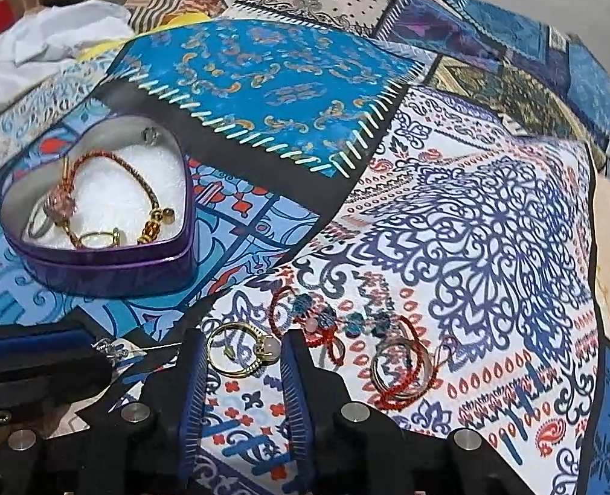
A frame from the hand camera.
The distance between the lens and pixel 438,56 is 38.4 centimetres.
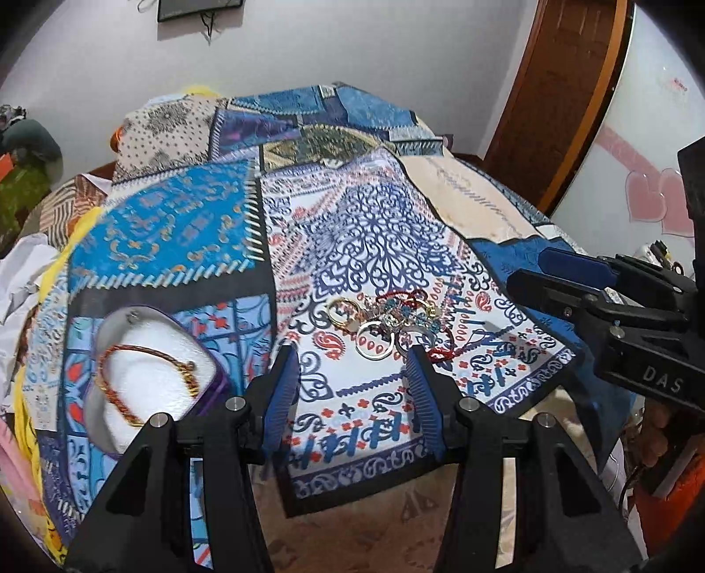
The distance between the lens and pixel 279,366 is 10.1 centimetres.
